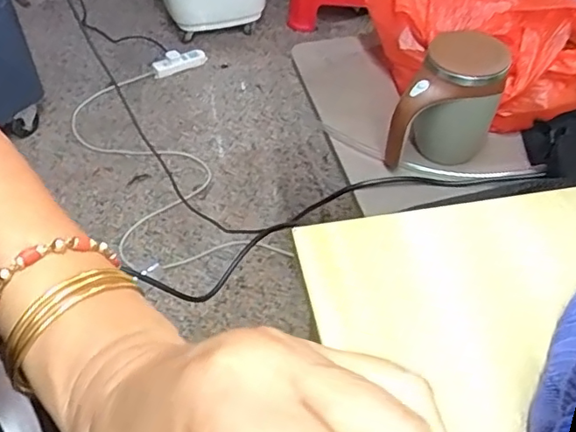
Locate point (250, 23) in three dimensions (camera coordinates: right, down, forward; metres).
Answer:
(-0.118, -0.613, 1.774)

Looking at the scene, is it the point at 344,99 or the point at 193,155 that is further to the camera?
the point at 193,155

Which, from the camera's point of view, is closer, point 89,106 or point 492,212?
point 492,212

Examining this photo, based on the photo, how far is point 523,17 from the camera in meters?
0.675

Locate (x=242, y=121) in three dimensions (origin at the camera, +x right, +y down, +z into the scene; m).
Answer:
(-0.129, -0.266, 1.562)

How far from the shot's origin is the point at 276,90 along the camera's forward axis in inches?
64.05

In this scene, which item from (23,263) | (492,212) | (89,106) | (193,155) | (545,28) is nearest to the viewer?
(23,263)

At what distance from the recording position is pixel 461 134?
665 mm

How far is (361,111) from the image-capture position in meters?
0.714

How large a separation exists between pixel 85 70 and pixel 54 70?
92mm

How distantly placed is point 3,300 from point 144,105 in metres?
1.425

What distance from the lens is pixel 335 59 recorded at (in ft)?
2.714

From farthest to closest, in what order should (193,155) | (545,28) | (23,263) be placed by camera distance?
(193,155) > (545,28) > (23,263)

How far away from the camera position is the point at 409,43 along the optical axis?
72.5 centimetres

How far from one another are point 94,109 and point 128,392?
5.078ft

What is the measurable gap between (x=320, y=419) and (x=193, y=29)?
1.781 meters

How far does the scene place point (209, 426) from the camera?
0.140 m

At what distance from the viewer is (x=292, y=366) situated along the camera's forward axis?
0.151 metres

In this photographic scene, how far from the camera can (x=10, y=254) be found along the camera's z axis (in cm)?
22.9

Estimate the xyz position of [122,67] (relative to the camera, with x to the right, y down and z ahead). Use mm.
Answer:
(-516, -461, 1736)

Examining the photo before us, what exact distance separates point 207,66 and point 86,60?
0.370 m

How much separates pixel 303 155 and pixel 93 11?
1092 millimetres
